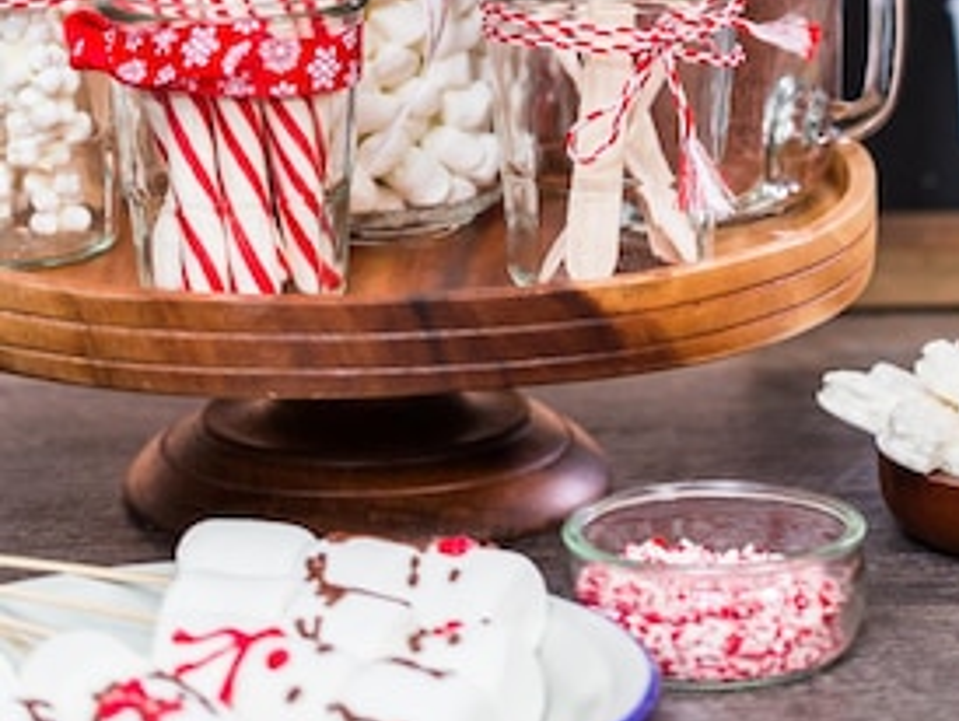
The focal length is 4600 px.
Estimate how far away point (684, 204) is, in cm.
132.9
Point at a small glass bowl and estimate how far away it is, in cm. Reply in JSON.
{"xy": [722, 579], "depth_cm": 123.2}
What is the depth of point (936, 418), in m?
1.321
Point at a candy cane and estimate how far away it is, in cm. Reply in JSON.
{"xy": [302, 117], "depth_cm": 129.6}
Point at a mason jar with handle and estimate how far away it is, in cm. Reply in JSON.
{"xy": [796, 8], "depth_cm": 142.9}
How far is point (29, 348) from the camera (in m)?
1.293
